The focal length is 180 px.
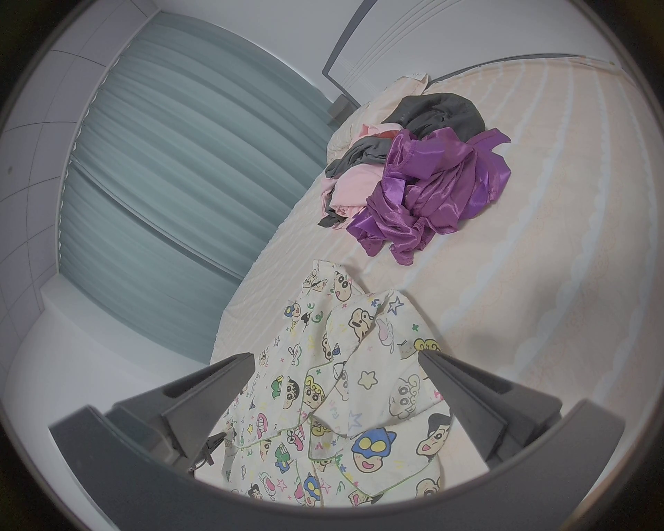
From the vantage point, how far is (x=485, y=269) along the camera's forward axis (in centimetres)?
15.0

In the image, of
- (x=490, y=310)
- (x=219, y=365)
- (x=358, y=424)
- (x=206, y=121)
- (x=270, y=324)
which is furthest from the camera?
(x=206, y=121)

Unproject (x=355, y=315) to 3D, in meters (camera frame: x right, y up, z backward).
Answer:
(0.033, -0.066, -0.235)

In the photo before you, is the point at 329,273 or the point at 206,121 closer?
the point at 329,273

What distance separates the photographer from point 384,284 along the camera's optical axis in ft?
0.827

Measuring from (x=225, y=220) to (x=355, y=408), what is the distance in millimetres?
1578

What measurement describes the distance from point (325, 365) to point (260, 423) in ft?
0.710

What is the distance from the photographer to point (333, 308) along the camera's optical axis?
277 millimetres

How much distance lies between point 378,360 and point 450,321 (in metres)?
0.091

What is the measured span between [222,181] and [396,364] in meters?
1.589

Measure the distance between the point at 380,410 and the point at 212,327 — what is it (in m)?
2.120

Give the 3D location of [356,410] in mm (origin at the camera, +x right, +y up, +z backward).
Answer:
(29, -165, -171)

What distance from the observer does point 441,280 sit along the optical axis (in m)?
0.187

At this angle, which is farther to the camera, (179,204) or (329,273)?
(179,204)

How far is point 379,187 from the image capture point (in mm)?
243

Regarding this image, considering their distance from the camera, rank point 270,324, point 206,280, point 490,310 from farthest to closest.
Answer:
point 206,280
point 270,324
point 490,310

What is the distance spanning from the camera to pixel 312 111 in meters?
1.216

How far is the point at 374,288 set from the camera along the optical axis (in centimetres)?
26.4

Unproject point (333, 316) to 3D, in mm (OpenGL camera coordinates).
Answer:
(4, -75, -266)

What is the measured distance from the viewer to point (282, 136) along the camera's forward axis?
1189mm

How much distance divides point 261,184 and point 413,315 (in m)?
1.475

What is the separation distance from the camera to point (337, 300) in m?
0.283

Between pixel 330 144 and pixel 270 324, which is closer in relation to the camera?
pixel 270 324
